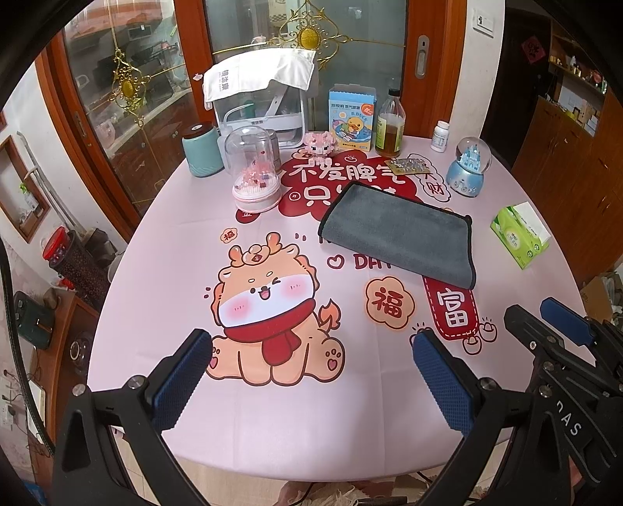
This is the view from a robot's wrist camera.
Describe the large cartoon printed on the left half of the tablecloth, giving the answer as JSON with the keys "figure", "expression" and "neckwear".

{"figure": "orange and white animal with antlers", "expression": "winking with mouth open", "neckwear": "red scarf"}

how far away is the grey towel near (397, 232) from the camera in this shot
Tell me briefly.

Looking through the camera, the grey towel near (397, 232) is about 430 mm away.

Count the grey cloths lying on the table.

One grey cloth

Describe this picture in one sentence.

Black robot grippers with blue pads reach over a round table with a pink cartoon-print cover, which holds a folded grey cloth, a tissue pack, a snow globe, a bottle and other small items, in front of wood-framed glass doors.

